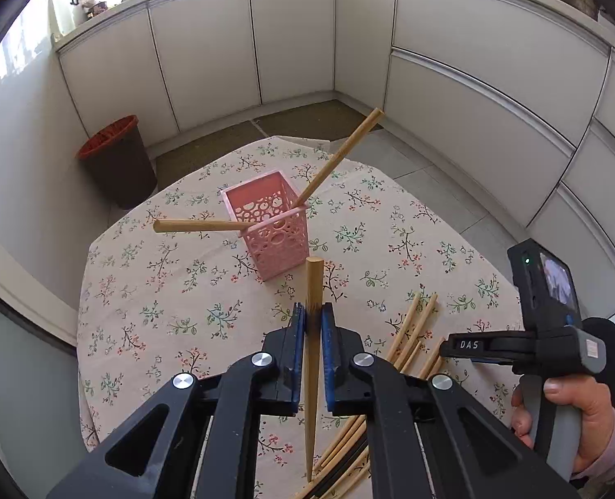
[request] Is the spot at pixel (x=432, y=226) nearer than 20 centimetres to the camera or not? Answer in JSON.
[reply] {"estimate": false}
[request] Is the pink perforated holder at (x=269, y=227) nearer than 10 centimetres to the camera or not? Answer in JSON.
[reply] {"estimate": false}
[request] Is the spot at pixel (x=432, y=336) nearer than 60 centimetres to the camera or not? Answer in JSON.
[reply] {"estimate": true}
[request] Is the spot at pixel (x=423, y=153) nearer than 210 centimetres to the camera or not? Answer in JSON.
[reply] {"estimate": true}
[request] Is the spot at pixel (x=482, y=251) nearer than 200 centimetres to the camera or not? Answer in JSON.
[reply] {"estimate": true}
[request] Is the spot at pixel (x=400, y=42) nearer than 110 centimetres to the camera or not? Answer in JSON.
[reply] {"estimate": true}
